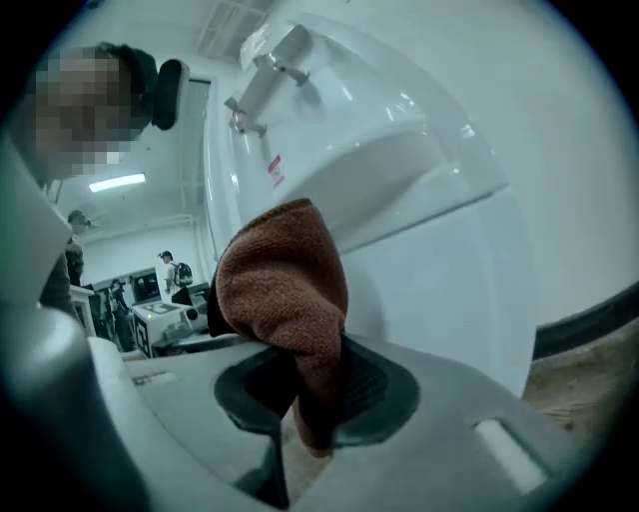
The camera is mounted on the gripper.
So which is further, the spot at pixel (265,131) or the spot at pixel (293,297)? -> the spot at pixel (265,131)
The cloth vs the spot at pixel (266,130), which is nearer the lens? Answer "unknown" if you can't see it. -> the cloth
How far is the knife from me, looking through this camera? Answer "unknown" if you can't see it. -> unknown
